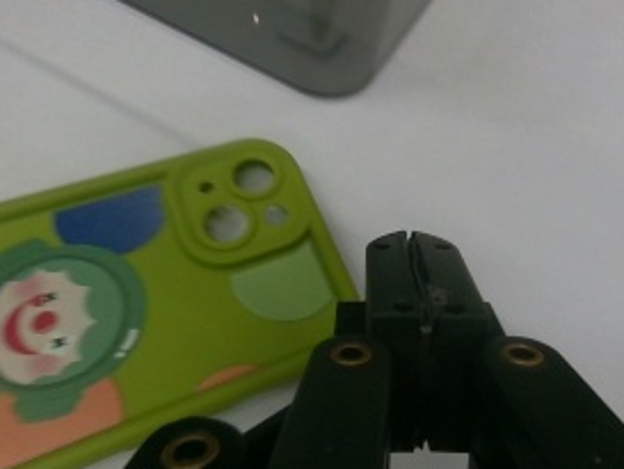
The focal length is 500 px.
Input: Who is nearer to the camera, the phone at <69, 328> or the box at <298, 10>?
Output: the phone
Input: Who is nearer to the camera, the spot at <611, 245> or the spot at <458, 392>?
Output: the spot at <458, 392>
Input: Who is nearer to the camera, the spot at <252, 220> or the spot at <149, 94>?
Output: the spot at <252, 220>
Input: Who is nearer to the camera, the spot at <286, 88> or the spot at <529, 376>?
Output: the spot at <529, 376>
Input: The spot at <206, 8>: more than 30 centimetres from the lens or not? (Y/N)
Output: N
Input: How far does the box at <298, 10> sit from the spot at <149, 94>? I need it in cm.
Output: 6.1 centimetres
